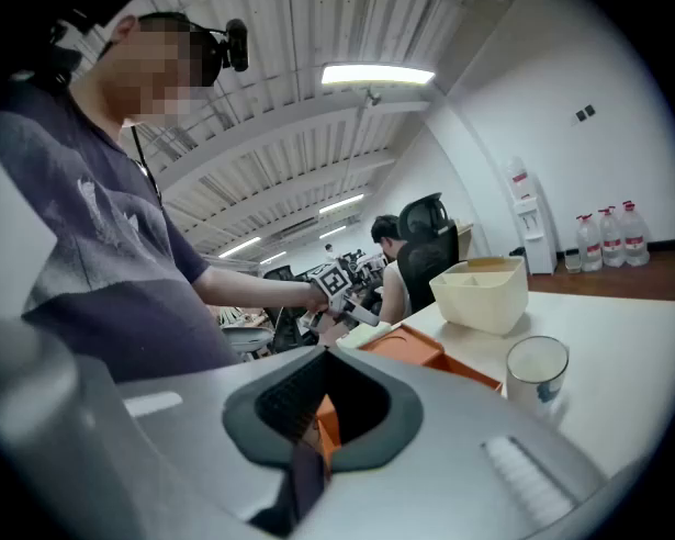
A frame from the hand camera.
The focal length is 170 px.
**Question:** Relative to the camera, is the surface at (x=181, y=265) nearer than the surface at (x=386, y=329)?
A. Yes
B. No
**Answer:** A

**Question:** The surface at (x=218, y=289) and the surface at (x=199, y=328): which one is nearer to the camera?
A. the surface at (x=199, y=328)
B. the surface at (x=218, y=289)
**Answer:** A

**Question:** Tell me how far into the scene the surface at (x=281, y=296) sits, measured from the camera.
A. 218 millimeters
B. 373 millimeters
**Answer:** B

**Question:** What's the range from the camera to the surface at (x=205, y=295)?
A. 195 millimeters
B. 309 millimeters
**Answer:** B

**Question:** If you stretched a string from the surface at (x=199, y=328) straight to the surface at (x=181, y=265), how long would it be?
A. 382 millimeters
B. 267 millimeters
C. 186 millimeters
**Answer:** C

